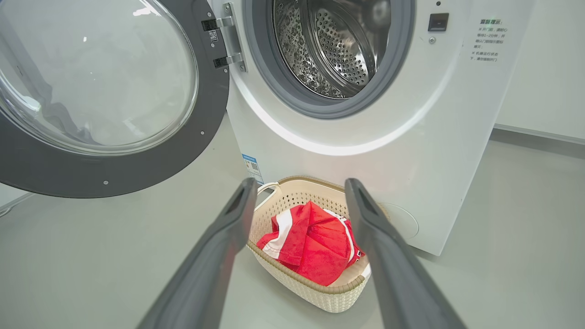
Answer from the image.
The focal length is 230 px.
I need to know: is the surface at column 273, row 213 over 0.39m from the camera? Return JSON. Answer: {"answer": true}
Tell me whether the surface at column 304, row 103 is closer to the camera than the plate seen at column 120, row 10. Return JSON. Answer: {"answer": null}
